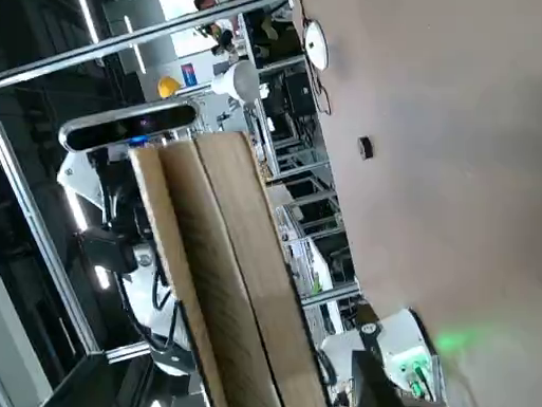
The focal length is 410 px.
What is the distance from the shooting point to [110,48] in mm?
1425

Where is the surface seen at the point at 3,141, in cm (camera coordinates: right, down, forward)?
(-96.2, -22.5, 143.0)

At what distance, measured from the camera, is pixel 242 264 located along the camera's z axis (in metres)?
0.15

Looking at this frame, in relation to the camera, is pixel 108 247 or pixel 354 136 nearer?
pixel 108 247

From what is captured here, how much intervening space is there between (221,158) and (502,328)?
619mm

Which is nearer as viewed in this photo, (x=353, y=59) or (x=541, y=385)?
(x=541, y=385)

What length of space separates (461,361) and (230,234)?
81.8 cm

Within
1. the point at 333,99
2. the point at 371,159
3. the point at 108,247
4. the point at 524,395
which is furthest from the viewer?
the point at 333,99

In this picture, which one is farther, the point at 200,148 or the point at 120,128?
the point at 120,128

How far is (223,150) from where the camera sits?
159 millimetres

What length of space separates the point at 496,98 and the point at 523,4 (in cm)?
10.7

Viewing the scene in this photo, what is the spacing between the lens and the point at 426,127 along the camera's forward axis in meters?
0.68

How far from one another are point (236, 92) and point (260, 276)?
988 millimetres

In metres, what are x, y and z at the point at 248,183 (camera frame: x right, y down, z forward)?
(-0.009, -0.008, 0.160)

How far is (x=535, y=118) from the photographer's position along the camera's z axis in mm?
433

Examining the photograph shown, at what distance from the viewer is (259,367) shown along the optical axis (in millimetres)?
154

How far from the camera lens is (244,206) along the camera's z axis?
0.519 feet

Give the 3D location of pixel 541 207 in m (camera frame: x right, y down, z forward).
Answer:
(0.298, 0.005, 0.460)

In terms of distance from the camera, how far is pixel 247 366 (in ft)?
0.51

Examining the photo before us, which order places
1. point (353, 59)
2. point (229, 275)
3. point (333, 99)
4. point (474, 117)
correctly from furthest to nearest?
point (333, 99), point (353, 59), point (474, 117), point (229, 275)

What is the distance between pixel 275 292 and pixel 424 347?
93.6cm

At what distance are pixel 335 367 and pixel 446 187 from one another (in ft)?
1.75

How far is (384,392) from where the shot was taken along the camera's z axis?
10.9 cm
